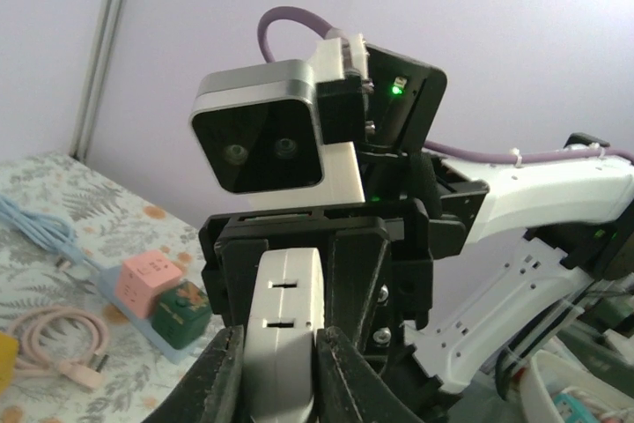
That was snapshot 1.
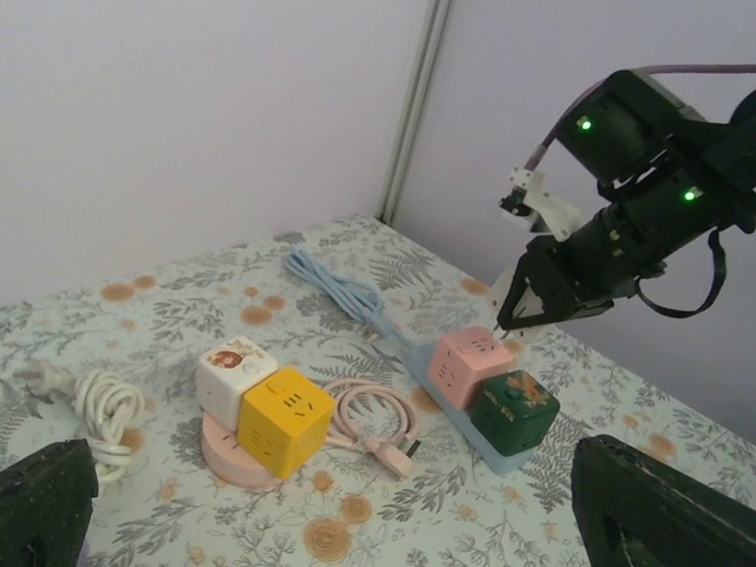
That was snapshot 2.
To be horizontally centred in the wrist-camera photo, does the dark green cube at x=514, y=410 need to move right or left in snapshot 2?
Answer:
left
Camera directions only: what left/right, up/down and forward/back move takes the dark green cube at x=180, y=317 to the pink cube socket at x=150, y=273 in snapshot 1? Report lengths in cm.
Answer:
5 left, 5 up and 3 forward
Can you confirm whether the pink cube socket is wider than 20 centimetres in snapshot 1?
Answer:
No.
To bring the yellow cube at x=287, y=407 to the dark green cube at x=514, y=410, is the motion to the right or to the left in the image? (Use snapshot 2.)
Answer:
right
